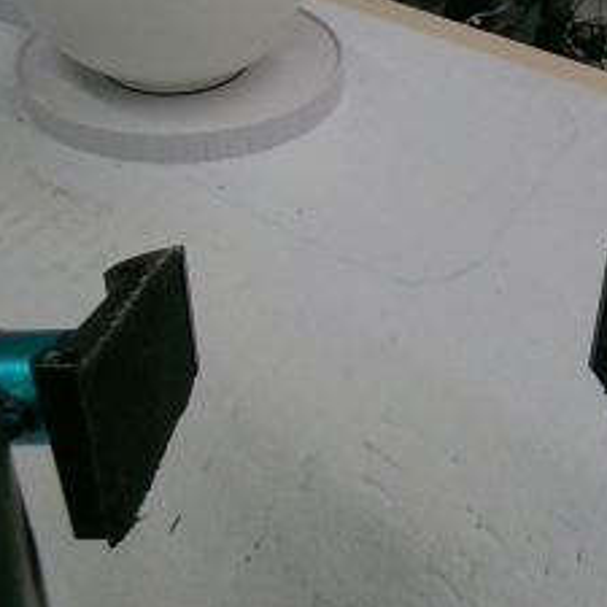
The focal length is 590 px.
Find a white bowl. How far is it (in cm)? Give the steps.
Pixel: (171, 41)
Edge pixels: (49, 41), (279, 41)
Size in pixels = 279 - 49 = 230 px
Real size ~ 9.9 cm
Distance from the camera = focal length * real size / size in pixels = 590 * 9.9 / 230 = 25.4 cm
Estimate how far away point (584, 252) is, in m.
0.238
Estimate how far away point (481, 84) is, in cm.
32.7
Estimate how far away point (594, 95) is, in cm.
32.5
